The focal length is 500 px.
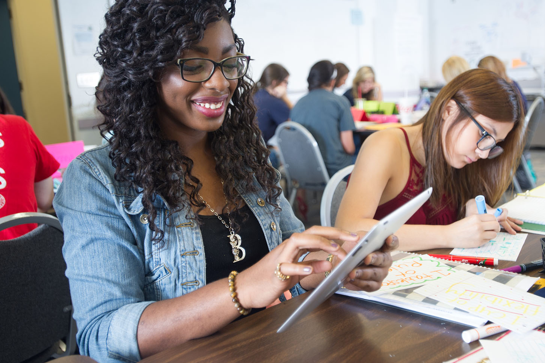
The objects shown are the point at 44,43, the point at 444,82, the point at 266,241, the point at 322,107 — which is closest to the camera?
the point at 266,241

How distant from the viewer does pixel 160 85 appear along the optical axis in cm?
100

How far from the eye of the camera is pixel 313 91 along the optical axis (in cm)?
366

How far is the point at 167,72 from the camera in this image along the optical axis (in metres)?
0.98

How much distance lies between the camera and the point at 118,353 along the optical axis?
0.85 metres

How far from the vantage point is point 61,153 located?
258 centimetres

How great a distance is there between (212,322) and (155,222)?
0.26 metres

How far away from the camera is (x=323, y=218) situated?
4.86 feet

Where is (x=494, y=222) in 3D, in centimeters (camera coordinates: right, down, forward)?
(54, 10, 117)

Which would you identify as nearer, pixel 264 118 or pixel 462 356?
pixel 462 356

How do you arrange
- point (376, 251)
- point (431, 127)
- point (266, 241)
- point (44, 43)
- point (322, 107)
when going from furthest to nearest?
point (44, 43), point (322, 107), point (431, 127), point (266, 241), point (376, 251)

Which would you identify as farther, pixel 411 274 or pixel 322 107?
pixel 322 107

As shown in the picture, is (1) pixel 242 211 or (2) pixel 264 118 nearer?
(1) pixel 242 211

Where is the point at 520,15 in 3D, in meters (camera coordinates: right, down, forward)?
(3.46, -2.32, 6.69)

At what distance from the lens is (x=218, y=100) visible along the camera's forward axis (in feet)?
3.37

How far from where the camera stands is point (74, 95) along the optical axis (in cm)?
455

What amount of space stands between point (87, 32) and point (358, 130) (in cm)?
257

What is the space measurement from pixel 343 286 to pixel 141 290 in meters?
0.38

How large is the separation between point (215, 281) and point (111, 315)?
0.60 ft

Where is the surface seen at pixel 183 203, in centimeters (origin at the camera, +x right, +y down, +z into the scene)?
(-18, 4, 102)

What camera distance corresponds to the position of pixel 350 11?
22.1ft

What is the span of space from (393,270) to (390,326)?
22 centimetres

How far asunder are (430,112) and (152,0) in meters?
0.90
